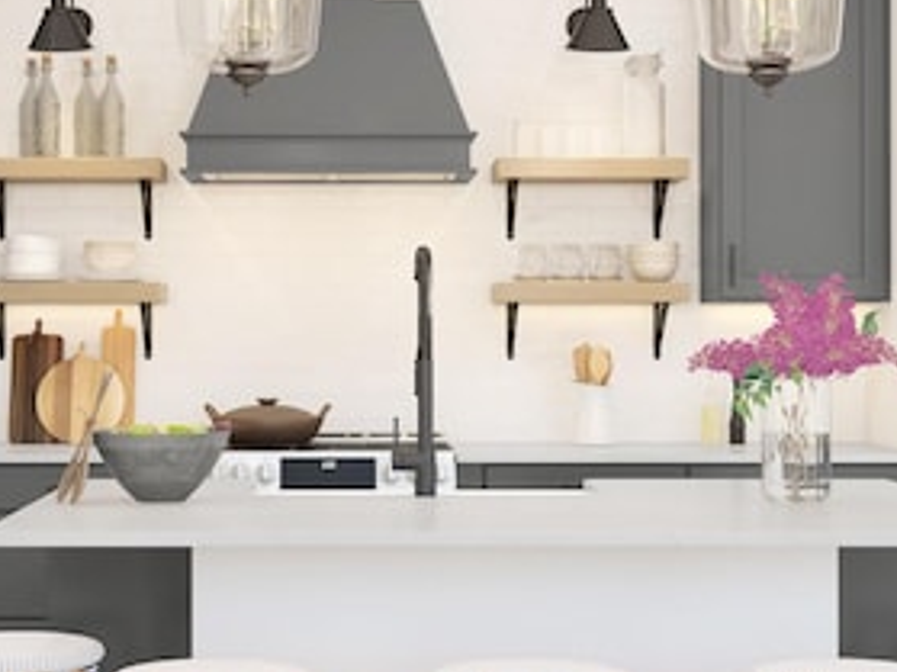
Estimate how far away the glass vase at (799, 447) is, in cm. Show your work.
Endpoints: (797, 379), (796, 502)
Real span ≈ 25.6 cm
Span in the image = √((797 - 796)² + (502 - 379)²) = 123 px
Focal length ≈ 1840 px
Distance = focal length × real span / span in the image = 1840 × 25.6 / 123 = 383.0 cm
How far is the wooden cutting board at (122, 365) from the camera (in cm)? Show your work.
Endpoints: (120, 312), (120, 421)
Real span ≈ 35.5 cm
Span in the image = 421 - 312 = 109 px
Distance = focal length × real span / span in the image = 1840 × 35.5 / 109 = 599.3 cm
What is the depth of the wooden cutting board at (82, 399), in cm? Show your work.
Endpoints: (36, 416), (122, 377)
Real span ≈ 30.5 cm
Span in the image = √((122 - 36)² + (416 - 377)²) = 94 px
Distance = focal length × real span / span in the image = 1840 × 30.5 / 94 = 597.0 cm
